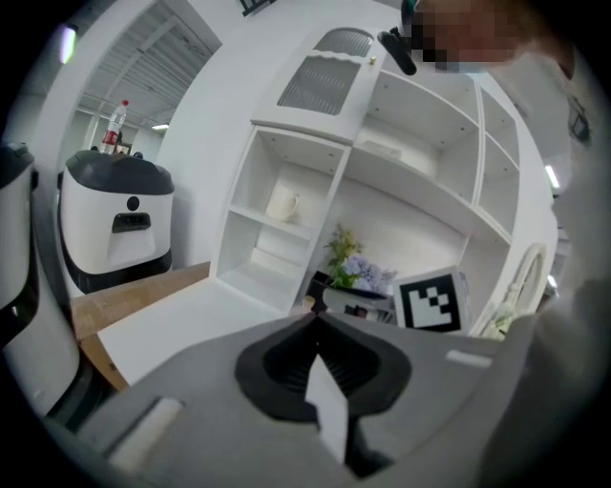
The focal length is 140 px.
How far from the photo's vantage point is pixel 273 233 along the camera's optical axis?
2.089 feet

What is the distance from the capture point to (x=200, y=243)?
2.323 feet

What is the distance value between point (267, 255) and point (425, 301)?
0.61m

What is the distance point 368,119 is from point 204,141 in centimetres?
87.0

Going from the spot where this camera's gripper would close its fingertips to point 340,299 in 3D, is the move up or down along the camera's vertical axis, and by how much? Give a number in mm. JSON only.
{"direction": "down", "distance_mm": 32}

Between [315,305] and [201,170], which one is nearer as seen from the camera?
[315,305]

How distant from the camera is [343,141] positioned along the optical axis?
1.021 ft

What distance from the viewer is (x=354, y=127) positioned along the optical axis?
290 mm

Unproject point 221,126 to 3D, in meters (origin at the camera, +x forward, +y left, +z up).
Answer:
(0.588, 0.480, 0.646)

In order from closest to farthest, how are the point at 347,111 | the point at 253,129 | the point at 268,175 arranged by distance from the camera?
the point at 347,111 < the point at 253,129 < the point at 268,175

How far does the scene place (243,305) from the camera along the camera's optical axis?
389 mm

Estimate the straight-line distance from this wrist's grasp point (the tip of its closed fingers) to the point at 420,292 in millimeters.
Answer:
100

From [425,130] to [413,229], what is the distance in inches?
17.30

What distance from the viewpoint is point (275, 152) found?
1.593ft

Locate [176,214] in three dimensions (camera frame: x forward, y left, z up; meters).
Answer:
(0.712, 0.845, 0.180)

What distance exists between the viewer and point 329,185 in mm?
570

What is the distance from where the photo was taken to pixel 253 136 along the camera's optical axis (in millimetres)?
345

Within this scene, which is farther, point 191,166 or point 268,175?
point 191,166

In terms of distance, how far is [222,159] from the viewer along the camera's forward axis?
2.020 feet

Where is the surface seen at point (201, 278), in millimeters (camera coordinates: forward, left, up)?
(503, 442, -147)

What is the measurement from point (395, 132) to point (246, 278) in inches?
34.51

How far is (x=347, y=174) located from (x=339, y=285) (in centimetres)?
42.2

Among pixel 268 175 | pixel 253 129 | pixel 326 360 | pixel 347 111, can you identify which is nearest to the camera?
pixel 326 360

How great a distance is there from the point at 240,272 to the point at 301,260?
0.26 meters

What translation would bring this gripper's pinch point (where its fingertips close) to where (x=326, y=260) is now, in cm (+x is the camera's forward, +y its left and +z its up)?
(47.7, -6.1, -1.9)

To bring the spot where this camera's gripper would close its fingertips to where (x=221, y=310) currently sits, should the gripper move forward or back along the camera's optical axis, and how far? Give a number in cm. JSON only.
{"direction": "forward", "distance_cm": 22.3}
